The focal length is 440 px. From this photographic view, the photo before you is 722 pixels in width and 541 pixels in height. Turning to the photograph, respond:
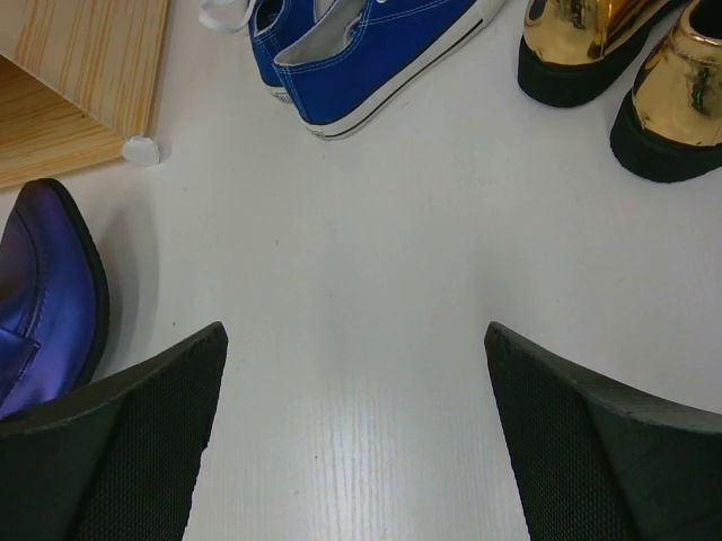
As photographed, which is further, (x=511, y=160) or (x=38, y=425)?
(x=511, y=160)

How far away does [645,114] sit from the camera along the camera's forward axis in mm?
264

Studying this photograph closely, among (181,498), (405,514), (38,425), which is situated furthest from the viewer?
(405,514)

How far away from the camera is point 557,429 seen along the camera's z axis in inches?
3.73

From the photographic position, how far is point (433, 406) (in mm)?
300

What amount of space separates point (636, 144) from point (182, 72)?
459 millimetres

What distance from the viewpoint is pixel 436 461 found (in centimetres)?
28.8

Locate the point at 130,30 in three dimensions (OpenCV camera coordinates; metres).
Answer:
(-0.239, -0.253, 0.457)

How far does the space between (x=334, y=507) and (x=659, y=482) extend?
278 mm

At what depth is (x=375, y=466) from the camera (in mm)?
300

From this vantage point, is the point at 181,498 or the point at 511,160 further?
the point at 511,160

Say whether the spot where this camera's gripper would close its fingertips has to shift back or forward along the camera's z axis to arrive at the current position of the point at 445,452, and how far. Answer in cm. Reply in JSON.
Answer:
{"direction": "forward", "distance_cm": 13.9}

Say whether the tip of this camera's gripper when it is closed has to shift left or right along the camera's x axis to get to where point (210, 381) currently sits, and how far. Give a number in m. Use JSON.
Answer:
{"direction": "left", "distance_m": 0.043}

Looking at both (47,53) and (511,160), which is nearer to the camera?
(511,160)

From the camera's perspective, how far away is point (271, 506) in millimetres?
314

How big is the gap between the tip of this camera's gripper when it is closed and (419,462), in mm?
182

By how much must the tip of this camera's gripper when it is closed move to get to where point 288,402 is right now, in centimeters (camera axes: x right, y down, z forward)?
(-5.2, 7.9, 18.5)

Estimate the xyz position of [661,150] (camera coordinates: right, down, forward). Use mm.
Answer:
(187, -75, 270)

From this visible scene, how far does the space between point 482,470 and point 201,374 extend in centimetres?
21.9

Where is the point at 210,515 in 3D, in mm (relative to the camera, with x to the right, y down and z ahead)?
(-111, 182, 327)

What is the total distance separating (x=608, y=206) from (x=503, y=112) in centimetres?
11.1

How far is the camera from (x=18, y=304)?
1.129 feet

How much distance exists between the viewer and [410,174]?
1.183 ft

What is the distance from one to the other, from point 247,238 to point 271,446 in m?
0.18

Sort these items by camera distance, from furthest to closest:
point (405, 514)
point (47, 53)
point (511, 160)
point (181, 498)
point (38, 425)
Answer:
point (47, 53), point (511, 160), point (405, 514), point (181, 498), point (38, 425)

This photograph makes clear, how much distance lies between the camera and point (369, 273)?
0.35 m

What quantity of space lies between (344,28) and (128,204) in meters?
0.28
